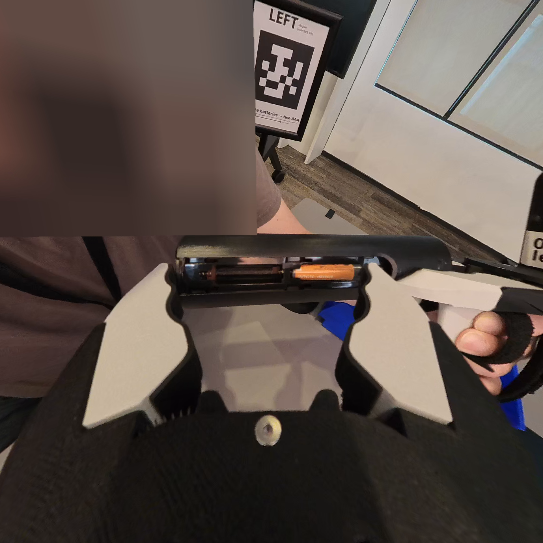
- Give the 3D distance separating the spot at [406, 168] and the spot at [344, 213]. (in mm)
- 981 mm
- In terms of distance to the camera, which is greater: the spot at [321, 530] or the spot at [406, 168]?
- The spot at [406, 168]
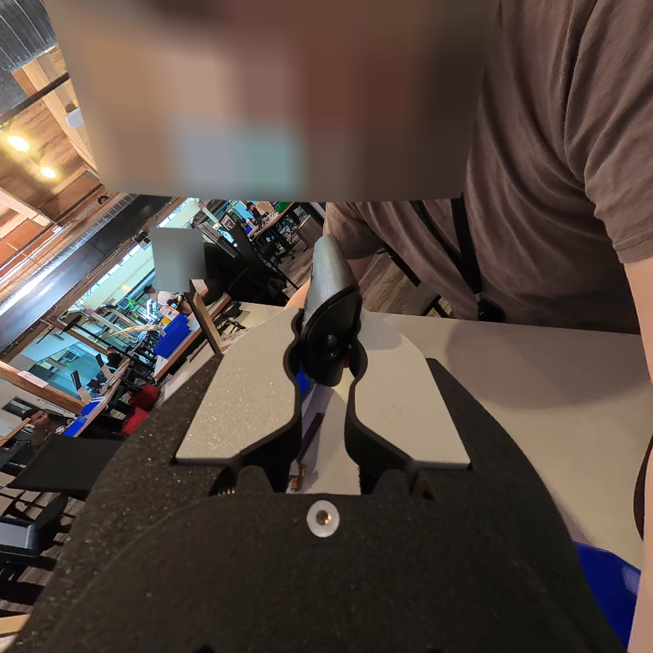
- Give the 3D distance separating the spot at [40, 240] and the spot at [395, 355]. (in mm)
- 6800 mm
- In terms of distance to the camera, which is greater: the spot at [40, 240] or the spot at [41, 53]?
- The spot at [40, 240]
